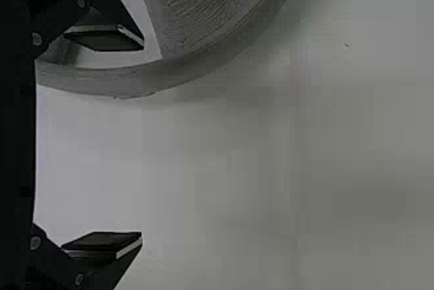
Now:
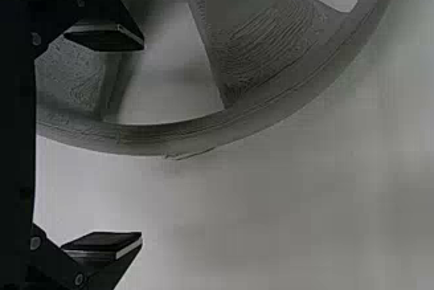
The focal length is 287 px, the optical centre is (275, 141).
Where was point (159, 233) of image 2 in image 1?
[110, 162]
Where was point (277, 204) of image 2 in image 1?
[206, 141]
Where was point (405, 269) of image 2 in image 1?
[303, 194]
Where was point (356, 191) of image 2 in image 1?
[268, 133]
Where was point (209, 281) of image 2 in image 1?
[150, 200]
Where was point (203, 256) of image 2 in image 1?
[145, 180]
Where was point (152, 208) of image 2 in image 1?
[104, 142]
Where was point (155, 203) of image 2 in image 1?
[107, 137]
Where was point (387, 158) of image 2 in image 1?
[293, 109]
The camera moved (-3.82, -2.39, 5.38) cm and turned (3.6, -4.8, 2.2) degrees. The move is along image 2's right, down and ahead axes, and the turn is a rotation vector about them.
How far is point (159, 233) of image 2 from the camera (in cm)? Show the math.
Same point in image 1: (110, 162)
Lens distortion: small
Without the rotation = (110, 162) rotated by (-3.6, 4.8, -2.2) degrees = (141, 185)
Shift in y = 185 - 233 = -48 px
Pixels from centre = 185 - 141 = 44 px
Depth = (focal length * move down - pixels from centre * move ahead) / shift = (287 * (-2.39) - 44 * 5.38) / (-48) = (-685.93 - 236.72) / (-48) = -922.65 / (-48) = 19.2 cm
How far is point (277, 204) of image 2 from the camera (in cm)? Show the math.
Same point in image 1: (206, 141)
Lens distortion: small
Without the rotation = (206, 141) rotated by (-3.6, 4.8, -2.2) degrees = (231, 161)
Shift in x = 231 - 277 = -46 px
Pixels from centre = 231 - 275 = -44 px
Depth = (focal length * move right - pixels from centre * move ahead) / shift = (287 * (-3.82) - (-44) * 5.38) / (-46) = (-1096.34 - (-236.72)) / (-46) = -859.62 / (-46) = 18.7 cm
